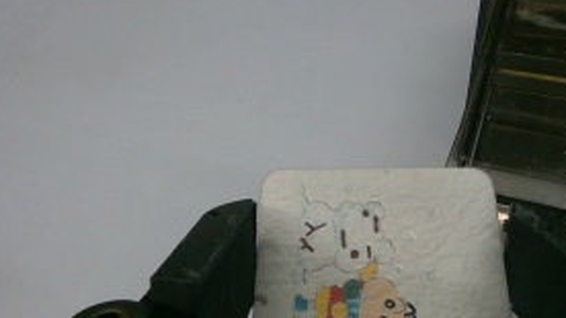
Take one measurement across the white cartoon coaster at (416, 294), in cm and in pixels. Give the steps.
Physical size ~ 4.9 cm
Endpoints: (257, 294), (507, 294)
Size in the image = 507 - 257 = 250 px
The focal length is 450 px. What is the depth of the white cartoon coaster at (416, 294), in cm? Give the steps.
Depth = focal length * physical size / size in the image = 450 * 4.9 / 250 = 8.8 cm
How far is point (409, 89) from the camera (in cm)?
27.5
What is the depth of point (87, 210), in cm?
25.7
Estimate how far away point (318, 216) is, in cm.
9.5
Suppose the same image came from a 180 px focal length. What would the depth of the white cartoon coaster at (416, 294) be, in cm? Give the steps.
Depth = focal length * physical size / size in the image = 180 * 4.9 / 250 = 3.5 cm
